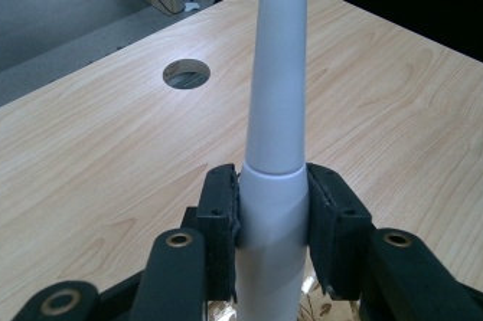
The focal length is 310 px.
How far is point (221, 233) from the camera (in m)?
0.076
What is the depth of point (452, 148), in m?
0.274
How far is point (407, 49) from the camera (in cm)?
35.6
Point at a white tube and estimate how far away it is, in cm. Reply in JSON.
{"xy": [270, 254], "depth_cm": 9.3}
